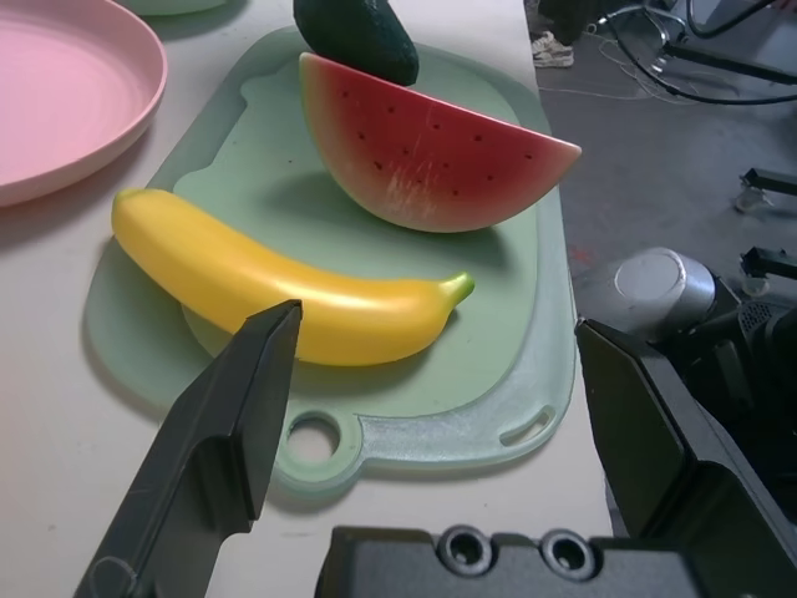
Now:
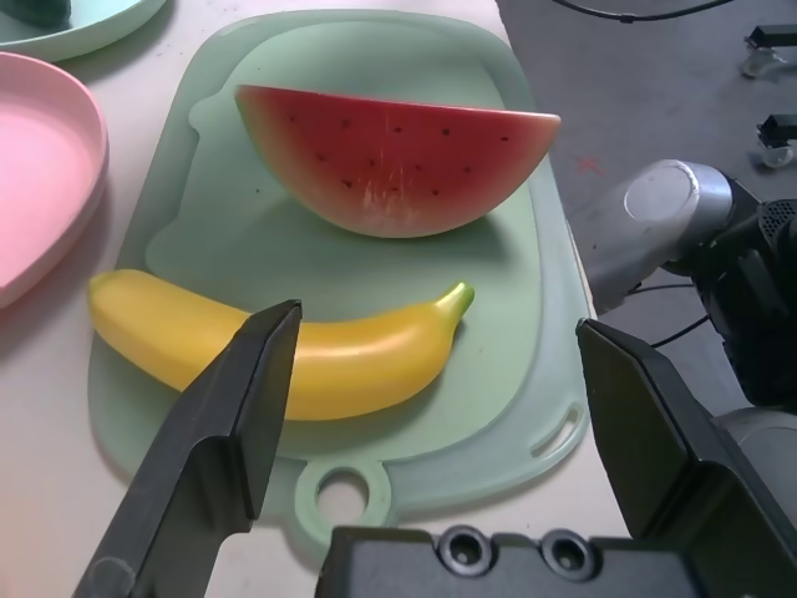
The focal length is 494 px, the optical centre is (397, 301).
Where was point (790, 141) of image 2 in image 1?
[768, 274]
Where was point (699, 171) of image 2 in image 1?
[688, 263]
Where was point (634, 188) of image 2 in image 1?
[626, 267]
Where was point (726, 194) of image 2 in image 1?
[710, 289]
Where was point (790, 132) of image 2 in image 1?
[770, 266]
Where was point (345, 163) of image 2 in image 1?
[381, 146]
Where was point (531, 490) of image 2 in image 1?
[494, 474]
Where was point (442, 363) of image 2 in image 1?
[433, 339]
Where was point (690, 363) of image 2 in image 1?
hidden
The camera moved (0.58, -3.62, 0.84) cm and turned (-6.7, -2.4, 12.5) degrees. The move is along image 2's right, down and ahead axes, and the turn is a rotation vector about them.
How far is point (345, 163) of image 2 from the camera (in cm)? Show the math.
In image 1: (381, 146)
Lens distortion: small
Without the rotation = (381, 146) rotated by (6.7, 2.4, -12.5) degrees = (360, 86)
Shift in y = 86 - 163 = -77 px
Pixels from centre = 86 - 301 = -215 px
Depth = (focal length * move down - pixels from centre * move ahead) / shift = (494 * (-3.62) - (-215) * 0.84) / (-77) = (-1788.28 - (-180.6)) / (-77) = -1607.68 / (-77) = 20.9 cm
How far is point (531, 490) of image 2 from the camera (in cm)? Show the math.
In image 1: (494, 474)
Lens distortion: small
Without the rotation = (494, 474) rotated by (6.7, 2.4, -12.5) degrees = (541, 387)
Shift in y = 387 - 490 = -103 px
Pixels from centre = 387 - 301 = 86 px
Depth = (focal length * move down - pixels from centre * move ahead) / shift = (494 * (-3.62) - 86 * 0.84) / (-103) = (-1788.28 - 72.24) / (-103) = -1860.52 / (-103) = 18.1 cm
